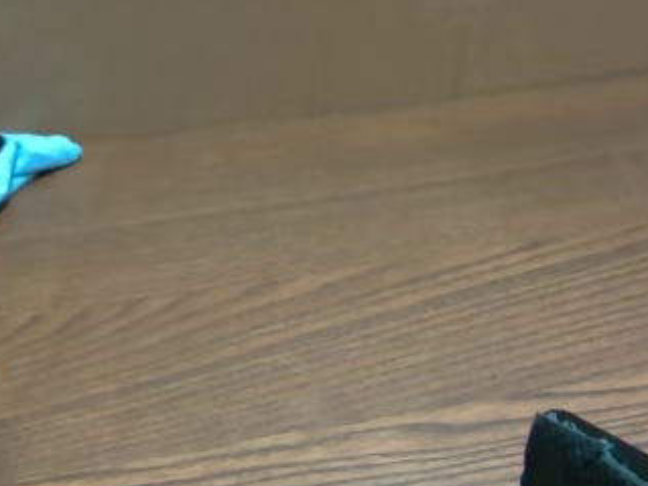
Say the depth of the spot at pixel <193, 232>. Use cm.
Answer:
In camera coordinates, the spot at pixel <193, 232> has a depth of 46.0 cm.
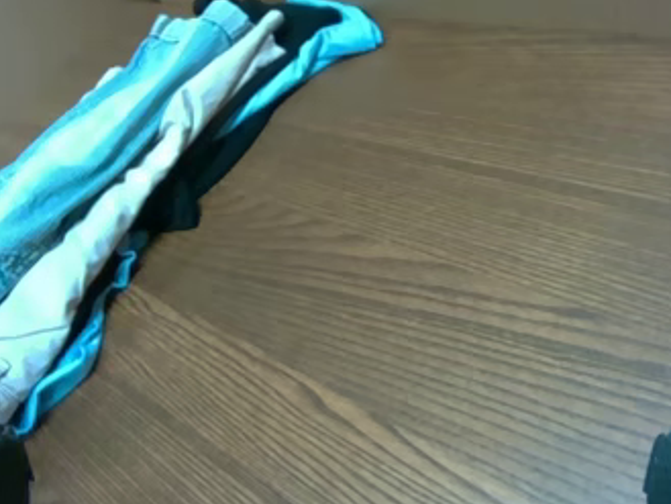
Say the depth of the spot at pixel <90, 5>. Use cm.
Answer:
In camera coordinates, the spot at pixel <90, 5> has a depth of 97.6 cm.
